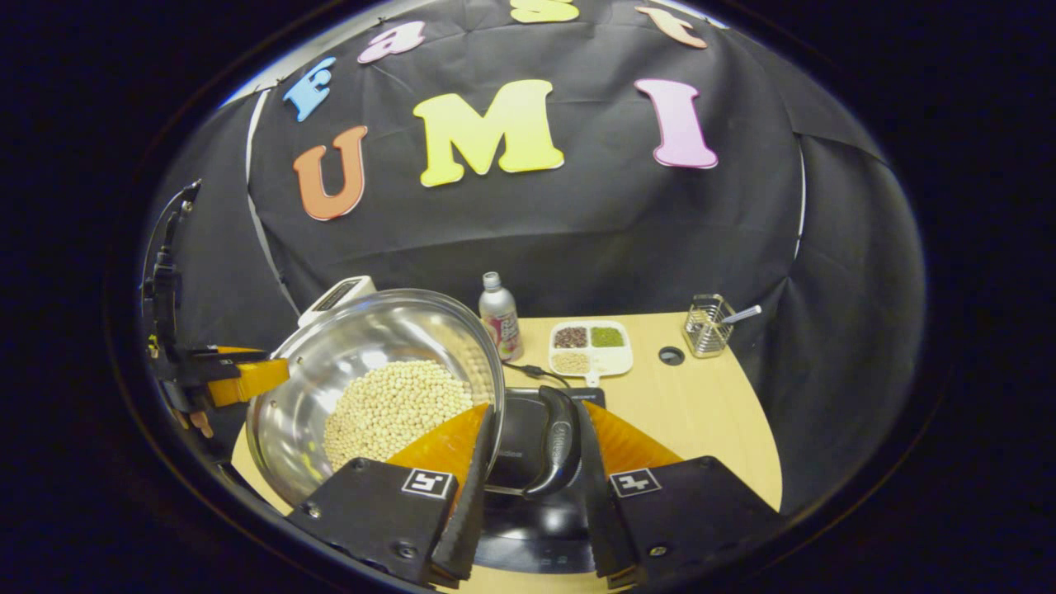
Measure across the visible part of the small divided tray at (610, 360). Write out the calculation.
Real size ≈ 16.0 cm
Edges: (549, 353), (631, 353)
Size in the image = 631 - 549 = 82 px
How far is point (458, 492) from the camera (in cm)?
6.2
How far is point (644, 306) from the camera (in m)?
0.72
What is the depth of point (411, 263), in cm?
69.9
